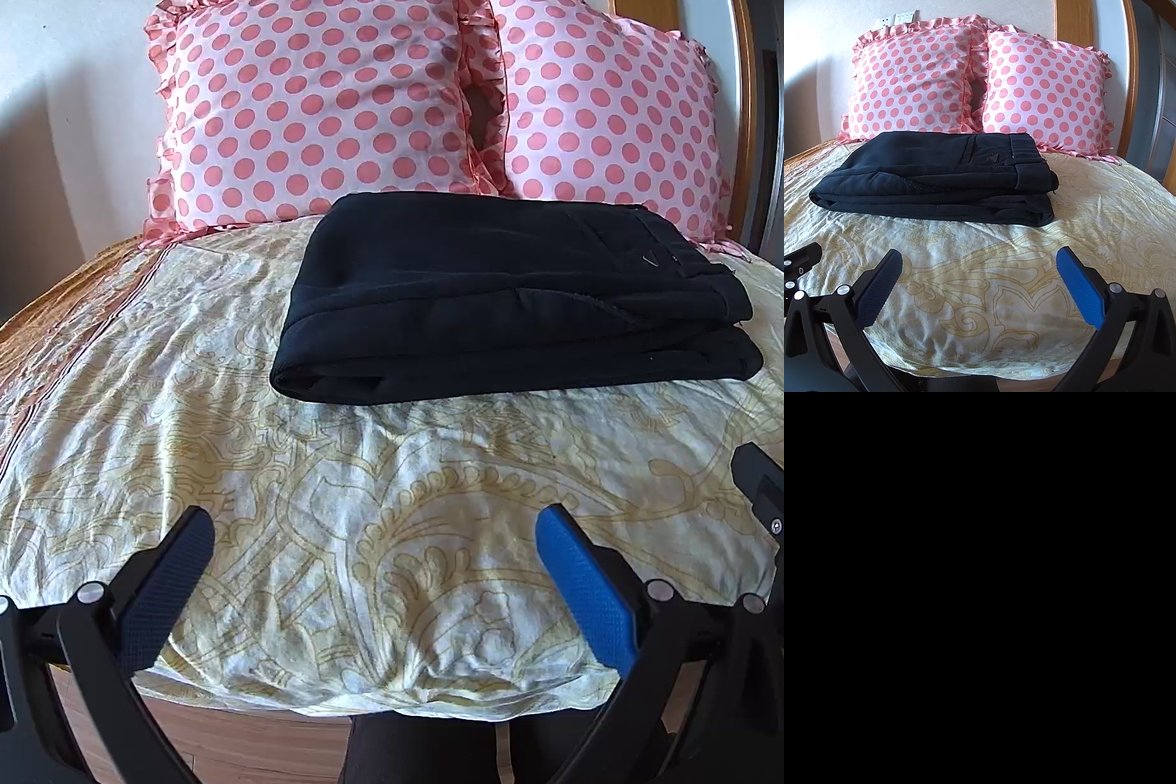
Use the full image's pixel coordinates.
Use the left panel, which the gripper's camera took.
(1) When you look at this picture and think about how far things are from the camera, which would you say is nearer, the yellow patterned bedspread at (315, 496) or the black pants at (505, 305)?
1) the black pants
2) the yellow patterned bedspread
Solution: 2) the yellow patterned bedspread
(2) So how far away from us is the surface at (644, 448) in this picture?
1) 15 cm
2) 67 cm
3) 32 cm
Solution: 1) 15 cm
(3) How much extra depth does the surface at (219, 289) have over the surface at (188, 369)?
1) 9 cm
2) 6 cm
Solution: 1) 9 cm
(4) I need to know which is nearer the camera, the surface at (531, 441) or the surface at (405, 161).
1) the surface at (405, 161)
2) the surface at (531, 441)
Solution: 2) the surface at (531, 441)
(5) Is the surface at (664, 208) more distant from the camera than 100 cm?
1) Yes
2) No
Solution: 2) No
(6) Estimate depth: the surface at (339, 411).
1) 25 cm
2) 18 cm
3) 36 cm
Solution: 2) 18 cm
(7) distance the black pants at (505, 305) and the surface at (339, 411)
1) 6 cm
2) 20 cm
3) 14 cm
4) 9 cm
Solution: 4) 9 cm
